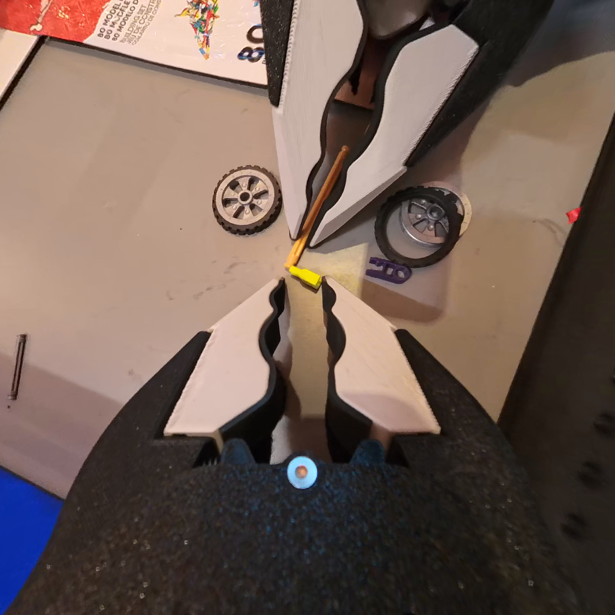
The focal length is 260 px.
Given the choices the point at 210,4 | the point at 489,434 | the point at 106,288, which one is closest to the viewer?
the point at 489,434

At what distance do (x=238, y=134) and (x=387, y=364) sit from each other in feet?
0.61

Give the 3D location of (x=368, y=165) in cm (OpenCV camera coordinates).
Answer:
(2.8, -6.4, 11.6)

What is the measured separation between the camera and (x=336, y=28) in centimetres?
8.8

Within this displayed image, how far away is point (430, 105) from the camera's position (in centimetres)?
10.0

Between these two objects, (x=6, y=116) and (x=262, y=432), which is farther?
(x=6, y=116)

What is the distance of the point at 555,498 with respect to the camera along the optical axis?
10.8 cm

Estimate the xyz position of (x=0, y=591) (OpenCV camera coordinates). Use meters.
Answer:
(-0.116, 0.108, 0.098)

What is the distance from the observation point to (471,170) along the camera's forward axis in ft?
0.51

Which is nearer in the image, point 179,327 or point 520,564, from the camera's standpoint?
point 520,564

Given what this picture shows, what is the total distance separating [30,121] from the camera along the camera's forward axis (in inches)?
8.04

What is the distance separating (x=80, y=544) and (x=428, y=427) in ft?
0.24

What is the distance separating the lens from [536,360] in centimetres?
12.8

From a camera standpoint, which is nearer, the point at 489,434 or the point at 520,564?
the point at 520,564

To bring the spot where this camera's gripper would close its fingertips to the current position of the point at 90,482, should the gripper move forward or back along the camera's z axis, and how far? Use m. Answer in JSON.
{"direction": "back", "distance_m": 0.099}

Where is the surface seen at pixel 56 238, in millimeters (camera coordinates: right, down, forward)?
(-178, -49, 183)

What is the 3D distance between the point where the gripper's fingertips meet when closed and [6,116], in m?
0.28

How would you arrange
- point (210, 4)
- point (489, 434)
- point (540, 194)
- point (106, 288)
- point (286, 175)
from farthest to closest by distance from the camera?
1. point (210, 4)
2. point (106, 288)
3. point (540, 194)
4. point (286, 175)
5. point (489, 434)

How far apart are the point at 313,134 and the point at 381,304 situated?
0.09 m

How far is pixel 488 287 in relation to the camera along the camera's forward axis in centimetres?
14.4

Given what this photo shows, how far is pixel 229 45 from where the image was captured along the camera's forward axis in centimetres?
18.7

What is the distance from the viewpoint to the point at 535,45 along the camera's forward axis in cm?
16.5

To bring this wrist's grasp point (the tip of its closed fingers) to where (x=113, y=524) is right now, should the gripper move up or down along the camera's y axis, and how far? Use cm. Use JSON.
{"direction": "down", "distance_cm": 5.4}

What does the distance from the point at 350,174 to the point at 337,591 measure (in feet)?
0.43

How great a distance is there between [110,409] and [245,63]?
0.25 m

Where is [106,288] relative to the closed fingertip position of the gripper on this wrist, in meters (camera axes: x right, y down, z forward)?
(-0.134, 0.003, 0.020)

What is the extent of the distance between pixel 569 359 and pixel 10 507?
0.938ft
